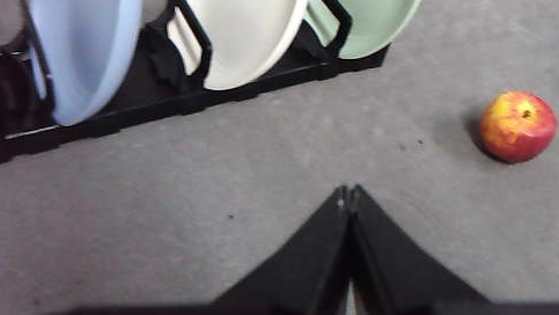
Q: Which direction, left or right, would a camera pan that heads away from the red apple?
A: left
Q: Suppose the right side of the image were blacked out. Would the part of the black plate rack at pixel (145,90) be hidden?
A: no
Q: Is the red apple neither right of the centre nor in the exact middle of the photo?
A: no
